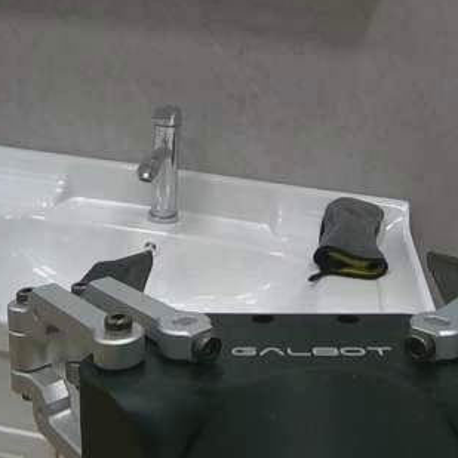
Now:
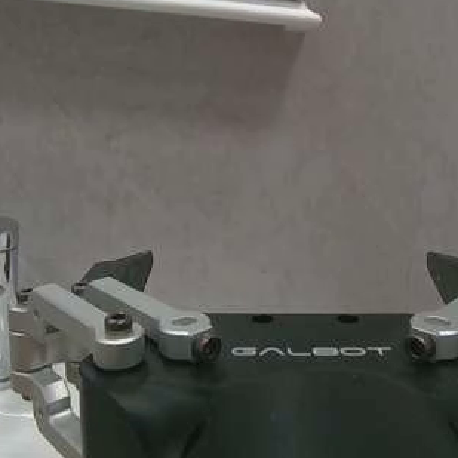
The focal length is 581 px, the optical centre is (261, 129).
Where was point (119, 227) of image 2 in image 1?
[246, 119]
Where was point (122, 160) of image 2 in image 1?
[250, 70]
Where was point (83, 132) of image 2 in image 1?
[223, 49]
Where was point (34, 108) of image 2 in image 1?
[189, 31]
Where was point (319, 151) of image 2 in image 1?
[396, 67]
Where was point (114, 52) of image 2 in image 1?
out of view
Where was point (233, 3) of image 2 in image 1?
out of view
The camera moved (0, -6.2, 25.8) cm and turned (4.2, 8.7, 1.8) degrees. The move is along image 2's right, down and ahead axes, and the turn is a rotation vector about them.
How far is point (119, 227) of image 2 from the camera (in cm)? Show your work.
Match in image 1: (246, 119)
Lens distortion: small
With the camera's turn undone = (246, 119) rotated by (-4.2, -8.7, -1.8) degrees = (157, 164)
Parallax in y = 164 - 227 = -63 px
Pixels from centre = 164 - 129 = 35 px
Depth = (focal length * move down - pixels from centre * move ahead) / parallax = (581 * (-6.2) - 35 * 25.8) / (-63) = (-3602.2 - 903) / (-63) = -4505.2 / (-63) = 71.5 cm
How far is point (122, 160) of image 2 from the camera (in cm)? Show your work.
Match in image 1: (250, 70)
Lens distortion: small
With the camera's turn undone = (250, 70) rotated by (-4.2, -8.7, -1.8) degrees = (160, 114)
Parallax in y = 114 - 160 = -46 px
Pixels from centre = 114 - 129 = -15 px
Depth = (focal length * move down - pixels from centre * move ahead) / parallax = (581 * (-6.2) - (-15) * 25.8) / (-46) = (-3602.2 - (-387)) / (-46) = -3215.2 / (-46) = 69.9 cm
